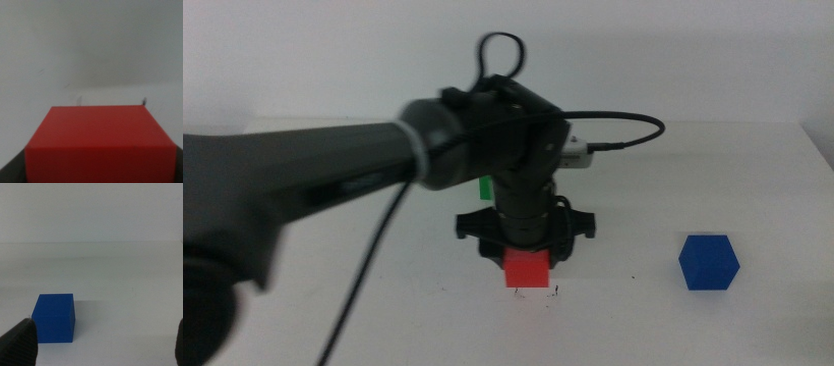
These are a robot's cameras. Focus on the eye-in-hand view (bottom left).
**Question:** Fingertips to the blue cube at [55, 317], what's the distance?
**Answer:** 18.0 centimeters

